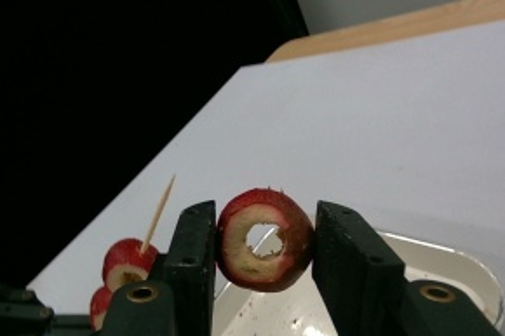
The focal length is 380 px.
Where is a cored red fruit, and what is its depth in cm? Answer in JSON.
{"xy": [265, 274], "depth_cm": 8.6}
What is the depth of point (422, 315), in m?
0.061
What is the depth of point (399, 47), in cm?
38.5
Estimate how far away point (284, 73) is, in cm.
51.3
